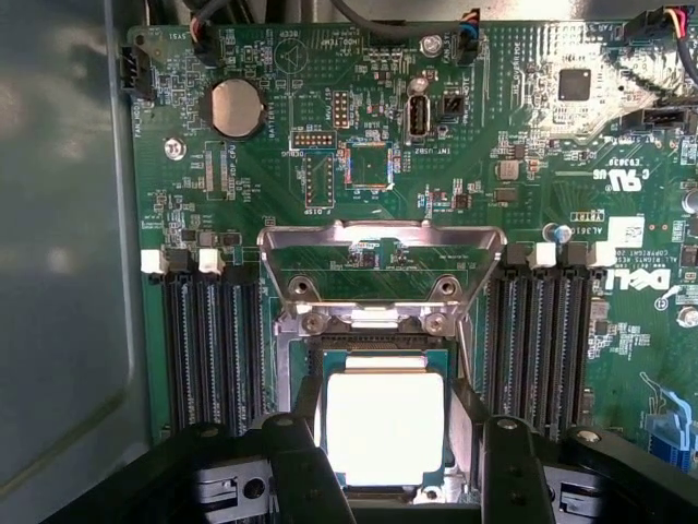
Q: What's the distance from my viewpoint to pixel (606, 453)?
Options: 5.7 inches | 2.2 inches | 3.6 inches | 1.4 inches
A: 3.6 inches
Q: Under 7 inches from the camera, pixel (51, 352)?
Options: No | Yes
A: Yes
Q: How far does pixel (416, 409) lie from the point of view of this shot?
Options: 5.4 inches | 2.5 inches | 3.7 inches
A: 5.4 inches
